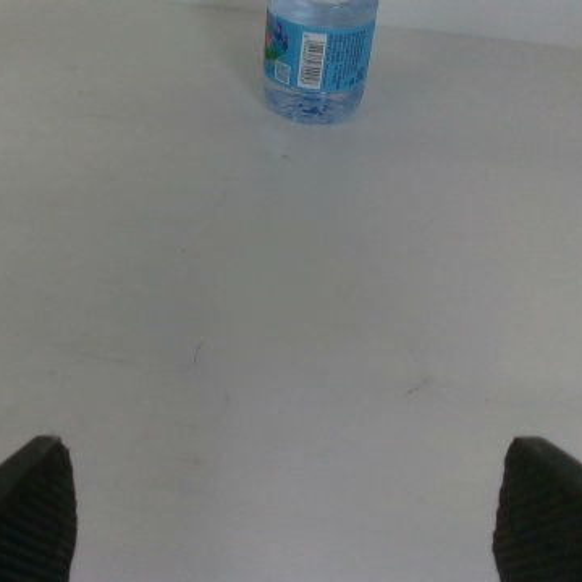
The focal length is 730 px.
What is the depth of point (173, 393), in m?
0.294
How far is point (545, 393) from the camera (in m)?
0.310
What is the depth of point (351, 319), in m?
0.335
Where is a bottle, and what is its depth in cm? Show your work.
Position in the image: (319, 37)
Edge pixels: (264, 56), (367, 63)
Apparent size = √((367 − 264)² + (63 − 56)²) = 103 px
Actual size ≈ 6.4 cm
Depth = focal length × actual size ÷ apparent size = 730 × 6.4 ÷ 103 = 45.4 cm
